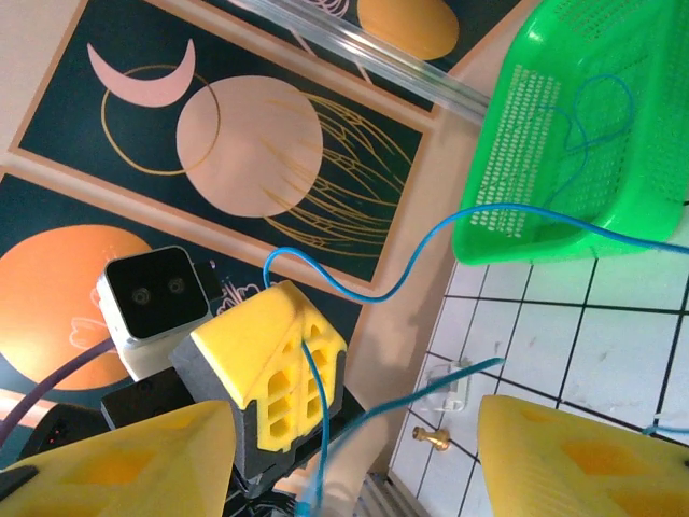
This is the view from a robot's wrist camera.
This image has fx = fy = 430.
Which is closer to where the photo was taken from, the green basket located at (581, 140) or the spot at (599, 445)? The spot at (599, 445).
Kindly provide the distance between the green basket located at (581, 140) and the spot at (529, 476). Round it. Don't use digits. Fifty-six centimetres.
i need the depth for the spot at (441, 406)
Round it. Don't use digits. Sixty centimetres.
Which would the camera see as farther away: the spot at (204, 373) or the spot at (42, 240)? The spot at (42, 240).
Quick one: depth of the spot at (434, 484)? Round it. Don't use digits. Fifty-seven centimetres.
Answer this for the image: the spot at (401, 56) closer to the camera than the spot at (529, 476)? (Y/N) N.
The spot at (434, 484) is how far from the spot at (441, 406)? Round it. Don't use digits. Ten centimetres.
